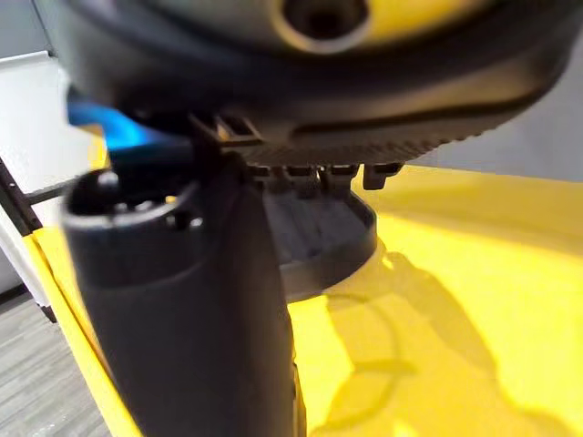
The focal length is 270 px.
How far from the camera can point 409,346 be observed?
184 millimetres

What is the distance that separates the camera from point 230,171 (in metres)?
0.061

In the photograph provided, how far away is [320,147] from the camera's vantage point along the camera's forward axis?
65 mm

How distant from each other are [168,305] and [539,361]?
219mm

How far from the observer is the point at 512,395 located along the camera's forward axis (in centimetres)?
15.2

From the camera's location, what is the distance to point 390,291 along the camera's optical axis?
0.746ft

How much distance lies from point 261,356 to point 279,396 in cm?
1.5

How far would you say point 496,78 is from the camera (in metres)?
0.049

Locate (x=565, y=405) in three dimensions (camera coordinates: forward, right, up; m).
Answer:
(0.143, 0.145, -0.099)

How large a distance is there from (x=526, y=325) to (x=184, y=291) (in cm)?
23.3

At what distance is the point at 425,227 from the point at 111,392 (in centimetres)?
30.9

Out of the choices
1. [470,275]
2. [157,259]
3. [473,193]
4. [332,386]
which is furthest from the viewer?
[473,193]

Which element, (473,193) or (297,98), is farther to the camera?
(473,193)

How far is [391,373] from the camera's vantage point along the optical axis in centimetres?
17.0

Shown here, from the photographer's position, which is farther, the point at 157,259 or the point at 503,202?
the point at 503,202

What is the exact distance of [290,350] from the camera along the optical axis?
7.7cm

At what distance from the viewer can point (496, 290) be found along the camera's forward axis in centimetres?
21.6

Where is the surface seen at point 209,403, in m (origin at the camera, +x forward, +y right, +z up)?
(0.055, -0.017, -0.036)

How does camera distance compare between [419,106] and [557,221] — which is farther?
[557,221]

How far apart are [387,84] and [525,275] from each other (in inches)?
10.11

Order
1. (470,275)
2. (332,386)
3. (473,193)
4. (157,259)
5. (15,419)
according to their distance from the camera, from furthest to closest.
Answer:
(15,419) → (473,193) → (470,275) → (332,386) → (157,259)

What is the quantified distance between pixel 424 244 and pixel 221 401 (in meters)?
0.262

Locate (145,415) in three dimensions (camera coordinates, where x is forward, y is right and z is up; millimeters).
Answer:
(53, -29, -38)
